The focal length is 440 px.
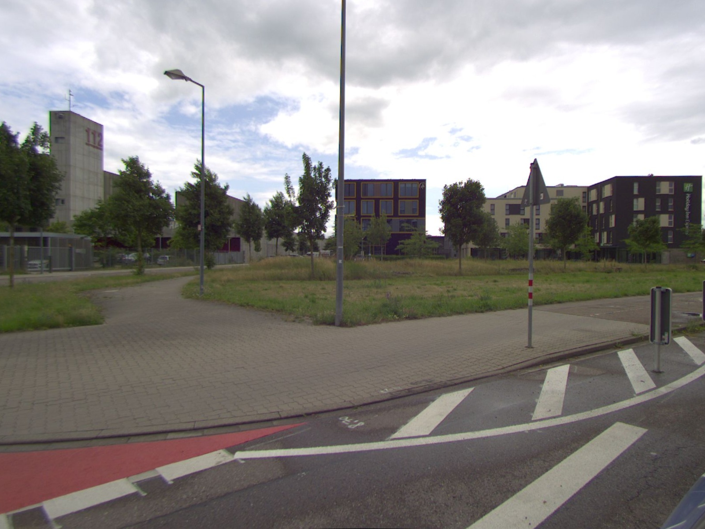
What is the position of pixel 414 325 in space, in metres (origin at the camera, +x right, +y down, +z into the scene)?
(1.27, 1.20, 8.93)

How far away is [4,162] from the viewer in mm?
16323

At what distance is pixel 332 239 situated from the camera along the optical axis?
65.7 meters

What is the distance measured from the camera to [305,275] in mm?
25151

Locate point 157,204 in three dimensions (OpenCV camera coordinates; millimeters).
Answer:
(-11994, -3569, 27296)

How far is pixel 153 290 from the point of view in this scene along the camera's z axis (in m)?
17.9

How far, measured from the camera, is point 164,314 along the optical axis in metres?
11.0

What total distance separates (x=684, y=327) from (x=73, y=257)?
45324 millimetres

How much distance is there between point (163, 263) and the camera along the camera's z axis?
50662 mm

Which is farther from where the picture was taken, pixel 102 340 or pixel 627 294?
pixel 627 294

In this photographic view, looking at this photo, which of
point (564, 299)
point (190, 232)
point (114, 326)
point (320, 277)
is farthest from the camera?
point (190, 232)

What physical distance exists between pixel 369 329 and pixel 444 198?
2585cm

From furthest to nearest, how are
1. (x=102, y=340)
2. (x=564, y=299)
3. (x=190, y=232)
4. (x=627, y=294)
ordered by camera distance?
(x=190, y=232)
(x=627, y=294)
(x=564, y=299)
(x=102, y=340)

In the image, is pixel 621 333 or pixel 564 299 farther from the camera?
pixel 564 299

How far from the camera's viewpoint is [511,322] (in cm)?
936

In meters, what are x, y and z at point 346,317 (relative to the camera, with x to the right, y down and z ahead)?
(-0.12, 1.05, 9.03)

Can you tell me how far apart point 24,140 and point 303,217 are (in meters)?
12.5

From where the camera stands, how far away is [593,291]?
1659 centimetres

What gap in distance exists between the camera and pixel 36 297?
43.8 feet

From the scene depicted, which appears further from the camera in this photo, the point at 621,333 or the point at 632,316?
the point at 632,316

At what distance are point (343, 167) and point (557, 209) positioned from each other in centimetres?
3328

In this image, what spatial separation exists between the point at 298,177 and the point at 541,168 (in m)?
18.5

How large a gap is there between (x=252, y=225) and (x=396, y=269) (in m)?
22.5
